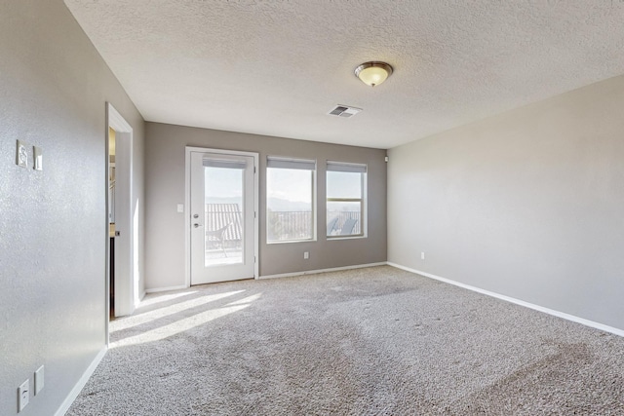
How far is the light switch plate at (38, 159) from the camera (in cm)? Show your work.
Opposite edges: (37, 146), (38, 171)
Real size: about 12.1 cm
Size in the image = sqrt((38 - 37)^2 + (171 - 146)^2) = 25 px
Focal length: about 270 px
Distance = focal length * real size / size in the image = 270 * 12.1 / 25 = 130.7 cm
